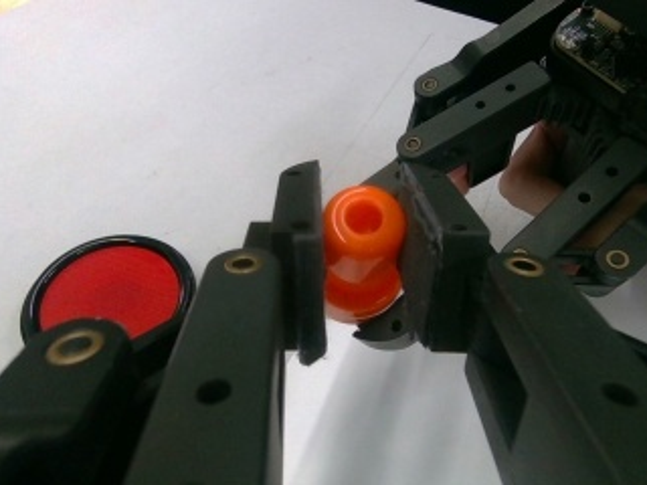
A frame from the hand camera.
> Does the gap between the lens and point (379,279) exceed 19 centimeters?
no
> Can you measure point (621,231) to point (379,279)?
Roughly 6.2 centimeters in a straight line.
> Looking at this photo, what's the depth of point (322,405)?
Around 17.8 centimeters.
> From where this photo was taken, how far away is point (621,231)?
Roughly 10.8 centimeters from the viewpoint.
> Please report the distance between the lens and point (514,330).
6.4 centimeters, roughly.
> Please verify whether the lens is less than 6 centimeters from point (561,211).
no
